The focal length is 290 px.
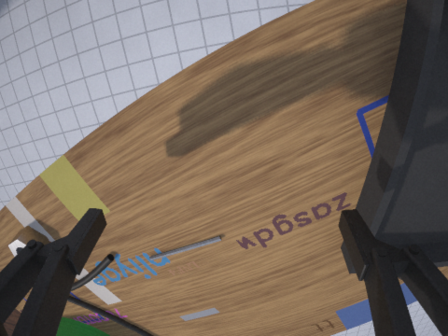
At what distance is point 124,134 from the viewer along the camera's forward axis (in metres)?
0.148

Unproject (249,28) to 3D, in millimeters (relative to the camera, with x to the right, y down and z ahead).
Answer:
(11, -62, 119)

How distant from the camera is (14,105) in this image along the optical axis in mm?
143

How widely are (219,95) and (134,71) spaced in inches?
1.69

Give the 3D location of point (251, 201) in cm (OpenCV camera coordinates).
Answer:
(1.6, 1.9, 16.5)

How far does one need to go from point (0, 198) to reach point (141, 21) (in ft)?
0.571

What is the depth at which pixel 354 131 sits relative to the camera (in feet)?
0.457

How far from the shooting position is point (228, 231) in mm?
177

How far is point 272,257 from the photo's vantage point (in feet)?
0.615

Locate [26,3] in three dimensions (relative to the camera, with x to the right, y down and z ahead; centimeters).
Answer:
(-10.7, -8.6, 11.4)

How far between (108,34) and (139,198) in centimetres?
9.3

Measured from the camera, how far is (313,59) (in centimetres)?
12.3

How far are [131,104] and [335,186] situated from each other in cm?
11.9

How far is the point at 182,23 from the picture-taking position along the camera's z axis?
4.72 inches

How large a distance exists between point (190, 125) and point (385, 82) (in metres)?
0.101

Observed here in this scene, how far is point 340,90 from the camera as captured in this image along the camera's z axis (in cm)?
13.0

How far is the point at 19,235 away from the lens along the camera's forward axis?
0.596 feet
